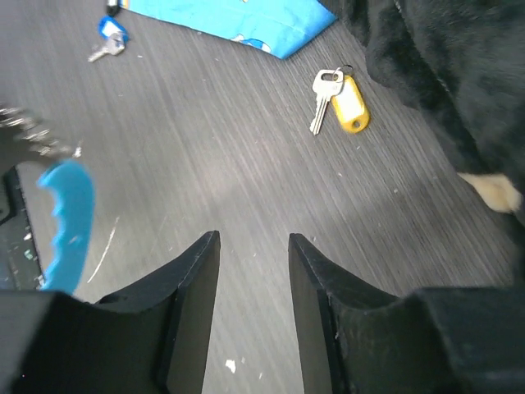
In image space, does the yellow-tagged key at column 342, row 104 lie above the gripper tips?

Yes.

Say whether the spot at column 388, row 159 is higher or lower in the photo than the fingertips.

Higher.

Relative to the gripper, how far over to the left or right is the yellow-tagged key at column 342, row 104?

Right by 3 in.

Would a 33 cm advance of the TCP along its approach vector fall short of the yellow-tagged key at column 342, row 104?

No.

